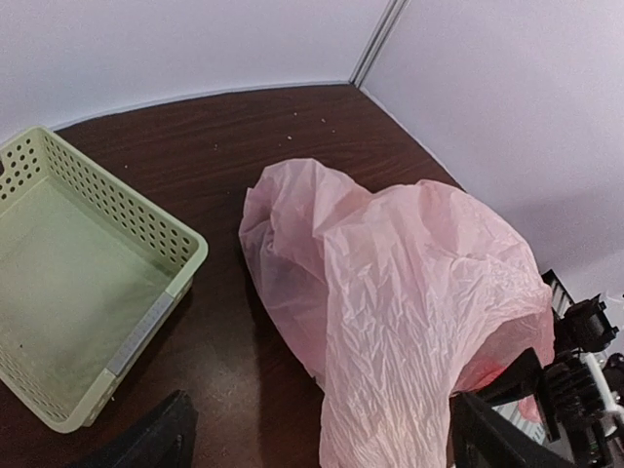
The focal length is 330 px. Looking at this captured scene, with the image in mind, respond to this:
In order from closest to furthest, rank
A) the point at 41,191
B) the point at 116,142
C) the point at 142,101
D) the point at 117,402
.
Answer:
the point at 117,402
the point at 41,191
the point at 116,142
the point at 142,101

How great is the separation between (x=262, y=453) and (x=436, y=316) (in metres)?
0.213

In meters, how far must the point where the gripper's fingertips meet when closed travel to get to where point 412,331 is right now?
0.105

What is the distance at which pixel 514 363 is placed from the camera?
0.214 metres

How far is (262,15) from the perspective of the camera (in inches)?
19.76

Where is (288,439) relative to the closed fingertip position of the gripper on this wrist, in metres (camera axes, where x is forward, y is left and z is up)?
(0.190, 0.033, -0.139)

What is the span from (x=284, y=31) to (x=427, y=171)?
0.417 meters

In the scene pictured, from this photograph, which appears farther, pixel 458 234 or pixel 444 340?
pixel 458 234

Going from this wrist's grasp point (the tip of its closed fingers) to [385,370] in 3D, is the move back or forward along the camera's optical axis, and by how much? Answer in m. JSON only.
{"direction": "forward", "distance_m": 0.078}

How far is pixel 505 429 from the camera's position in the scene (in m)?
0.064

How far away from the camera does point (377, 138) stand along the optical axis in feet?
2.181

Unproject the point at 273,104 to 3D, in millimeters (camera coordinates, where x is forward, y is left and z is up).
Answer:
(601, 92, 273)

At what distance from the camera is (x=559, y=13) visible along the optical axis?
1.367 ft

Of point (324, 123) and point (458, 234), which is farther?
point (324, 123)

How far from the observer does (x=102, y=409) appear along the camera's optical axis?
0.232m

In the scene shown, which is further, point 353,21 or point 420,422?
point 353,21

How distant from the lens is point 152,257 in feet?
1.096

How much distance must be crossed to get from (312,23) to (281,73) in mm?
131

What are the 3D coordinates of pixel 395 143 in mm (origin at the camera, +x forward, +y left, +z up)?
(682, -164, 218)

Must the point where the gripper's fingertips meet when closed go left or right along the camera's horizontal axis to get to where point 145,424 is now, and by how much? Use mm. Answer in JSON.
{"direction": "left", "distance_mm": 46}

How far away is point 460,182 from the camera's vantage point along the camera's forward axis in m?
0.736

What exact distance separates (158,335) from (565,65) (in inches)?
31.59

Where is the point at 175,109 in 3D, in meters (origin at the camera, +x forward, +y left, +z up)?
(0.496, 0.248, 0.231)

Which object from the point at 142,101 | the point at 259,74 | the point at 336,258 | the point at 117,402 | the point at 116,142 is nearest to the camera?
the point at 336,258

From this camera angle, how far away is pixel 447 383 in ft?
0.536

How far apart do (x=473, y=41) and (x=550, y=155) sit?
30.0cm

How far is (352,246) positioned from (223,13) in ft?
1.625
